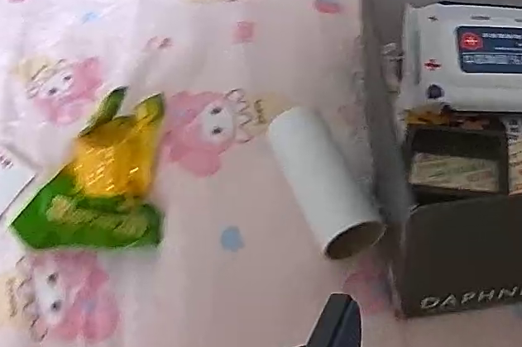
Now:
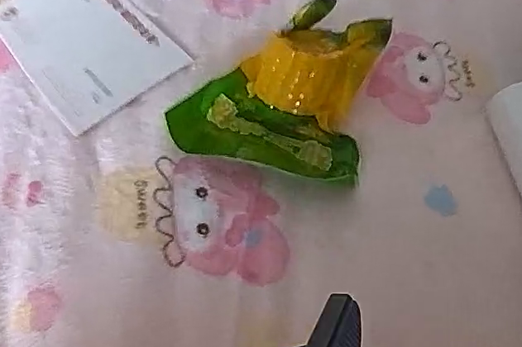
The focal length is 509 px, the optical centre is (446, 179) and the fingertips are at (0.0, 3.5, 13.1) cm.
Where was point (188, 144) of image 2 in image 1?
[39, 242]
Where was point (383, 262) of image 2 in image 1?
[187, 304]
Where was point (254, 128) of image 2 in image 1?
[85, 216]
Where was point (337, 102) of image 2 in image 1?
[139, 177]
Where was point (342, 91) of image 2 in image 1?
[141, 166]
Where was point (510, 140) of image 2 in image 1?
[284, 167]
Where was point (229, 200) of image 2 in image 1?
[72, 279]
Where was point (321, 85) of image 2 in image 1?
[119, 168]
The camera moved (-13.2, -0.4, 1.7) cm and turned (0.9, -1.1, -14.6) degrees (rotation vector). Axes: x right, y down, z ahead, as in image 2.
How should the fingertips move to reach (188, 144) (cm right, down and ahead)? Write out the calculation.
In image 1: (39, 242)
Lens distortion: too large to triangulate
Depth ~ 23.5 cm
Right of the camera ~ -13.2 cm
Down from the camera ~ -1.8 cm
Offset = (right, down, depth) - fingertips = (-13.2, -1.8, 23.5) - (0.0, 3.5, 13.1) = (-13.2, -5.3, 10.4) cm
Between the fingers? no
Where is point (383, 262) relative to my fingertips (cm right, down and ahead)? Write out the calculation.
In image 1: (187, 304)
Lens distortion: too large to triangulate
Depth ~ 25.2 cm
Right of the camera = (x - centre x) * depth / focal length = (383 - 446) * 25.2 / 509 = -3.1 cm
Down from the camera = (y - centre y) * depth / focal length = (262 - 179) * 25.2 / 509 = 4.1 cm
Offset = (right, down, depth) - fingertips = (-3.1, 4.1, 25.2) - (0.0, 3.5, 13.1) = (-3.1, 0.6, 12.1) cm
Between the fingers? no
